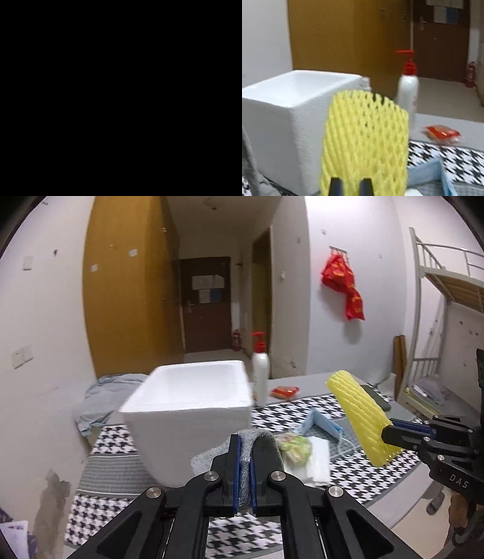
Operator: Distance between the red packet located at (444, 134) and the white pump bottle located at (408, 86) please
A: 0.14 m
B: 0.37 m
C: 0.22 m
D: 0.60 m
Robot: A
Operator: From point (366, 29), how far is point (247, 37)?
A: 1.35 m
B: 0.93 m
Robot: B
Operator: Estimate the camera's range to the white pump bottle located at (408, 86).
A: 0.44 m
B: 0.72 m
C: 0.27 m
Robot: A
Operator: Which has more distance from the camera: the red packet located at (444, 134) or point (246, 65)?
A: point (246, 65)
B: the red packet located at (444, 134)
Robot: A
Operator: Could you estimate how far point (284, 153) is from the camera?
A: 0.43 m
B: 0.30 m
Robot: B
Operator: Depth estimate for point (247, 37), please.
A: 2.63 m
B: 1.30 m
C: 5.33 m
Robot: B
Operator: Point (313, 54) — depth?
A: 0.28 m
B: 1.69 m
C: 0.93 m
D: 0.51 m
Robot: B
